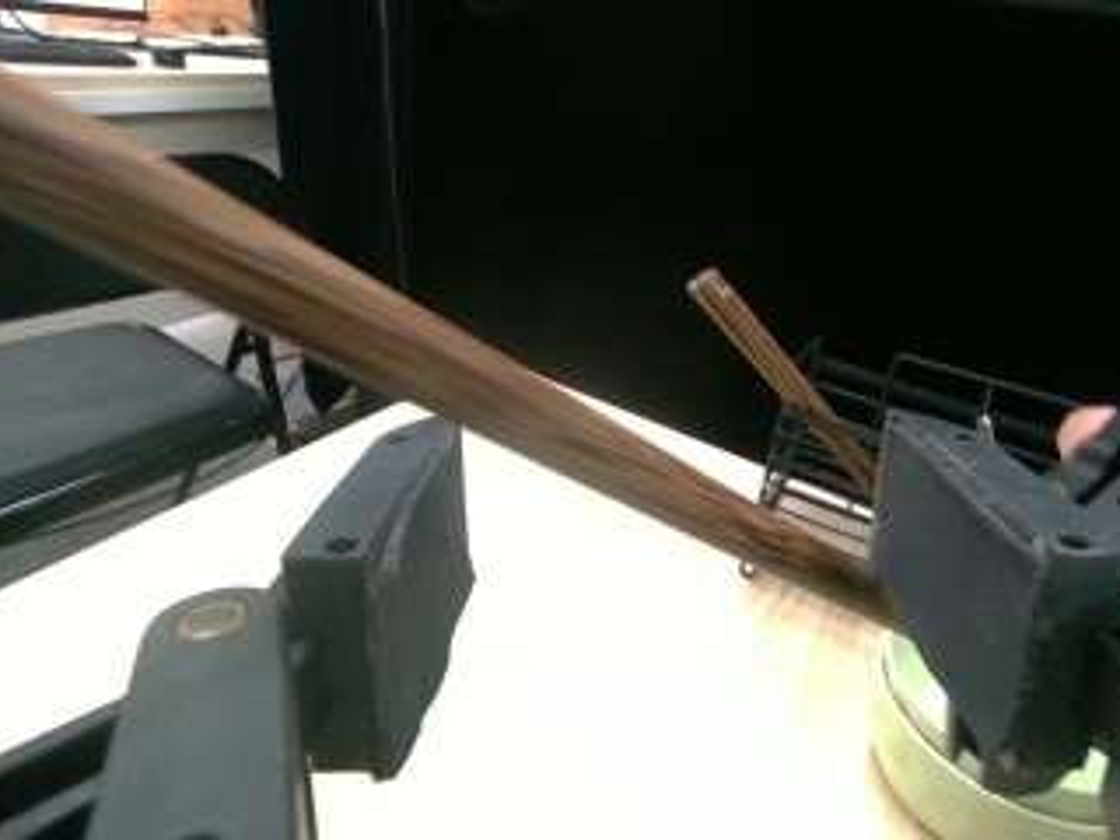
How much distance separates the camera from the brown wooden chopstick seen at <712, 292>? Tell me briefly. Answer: Around 14.6 inches.
